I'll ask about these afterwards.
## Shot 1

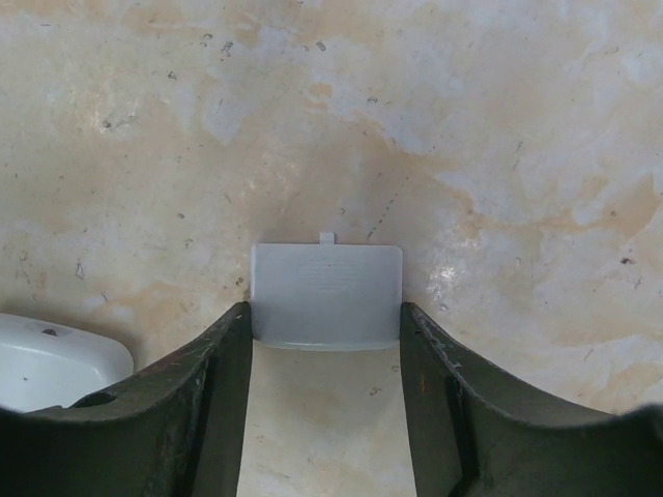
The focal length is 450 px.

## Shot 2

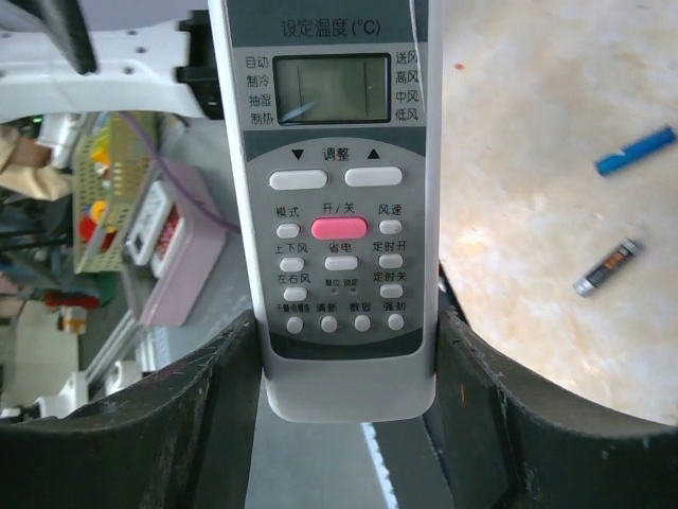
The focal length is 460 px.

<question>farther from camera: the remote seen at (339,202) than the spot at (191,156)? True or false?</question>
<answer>False.</answer>
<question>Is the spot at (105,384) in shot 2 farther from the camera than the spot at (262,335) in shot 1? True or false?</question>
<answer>True.</answer>
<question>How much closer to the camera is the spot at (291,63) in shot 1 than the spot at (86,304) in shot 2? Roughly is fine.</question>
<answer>147 inches.</answer>
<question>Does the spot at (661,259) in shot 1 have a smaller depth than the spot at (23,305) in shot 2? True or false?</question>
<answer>True.</answer>
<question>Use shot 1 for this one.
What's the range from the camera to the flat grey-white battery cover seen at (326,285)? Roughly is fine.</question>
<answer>6 inches.</answer>
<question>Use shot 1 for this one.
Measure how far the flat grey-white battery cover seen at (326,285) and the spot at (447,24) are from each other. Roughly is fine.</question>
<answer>3 inches.</answer>
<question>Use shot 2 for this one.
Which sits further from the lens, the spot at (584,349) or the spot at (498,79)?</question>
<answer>The spot at (498,79).</answer>
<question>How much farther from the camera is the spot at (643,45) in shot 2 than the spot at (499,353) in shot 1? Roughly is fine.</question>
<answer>4 inches.</answer>
